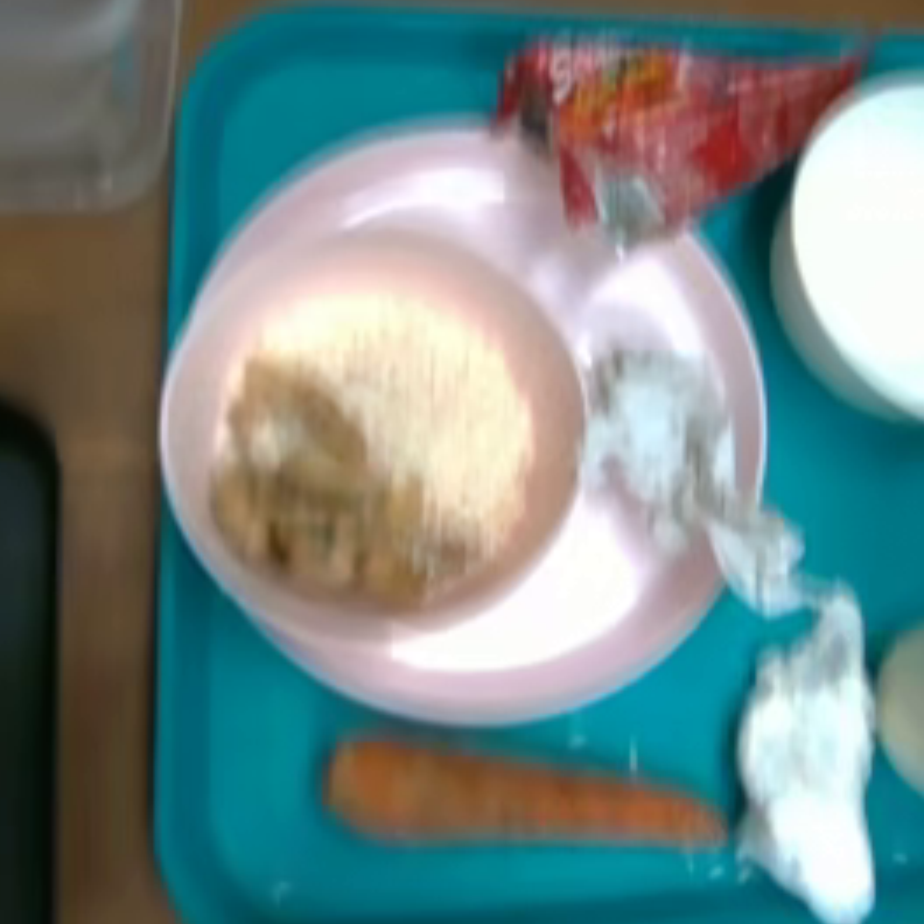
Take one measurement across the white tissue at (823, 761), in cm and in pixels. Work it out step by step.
Physical size ≈ 4.0 cm
Opposite edges: (740, 761), (869, 761)
Size in the image = 869 - 740 = 129 px
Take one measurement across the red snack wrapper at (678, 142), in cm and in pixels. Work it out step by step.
Physical size ≈ 6.1 cm
Opposite edges: (673, 228), (684, 50)
Size in the image = sqrt((684 - 673)^2 + (228 - 50)^2) = 178 px
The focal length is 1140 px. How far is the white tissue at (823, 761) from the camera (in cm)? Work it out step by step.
Depth = focal length * physical size / size in the image = 1140 * 4.0 / 129 = 35.3 cm
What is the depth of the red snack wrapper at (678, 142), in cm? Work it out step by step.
Depth = focal length * physical size / size in the image = 1140 * 6.1 / 178 = 39.1 cm
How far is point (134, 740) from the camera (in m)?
0.33
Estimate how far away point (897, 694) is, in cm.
35.4
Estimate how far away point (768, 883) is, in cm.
34.9
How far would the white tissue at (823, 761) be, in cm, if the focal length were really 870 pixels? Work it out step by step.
Depth = focal length * physical size / size in the image = 870 * 4.0 / 129 = 27.0 cm
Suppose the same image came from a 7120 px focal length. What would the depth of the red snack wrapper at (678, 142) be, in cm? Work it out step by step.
Depth = focal length * physical size / size in the image = 7120 * 6.1 / 178 = 244.0 cm
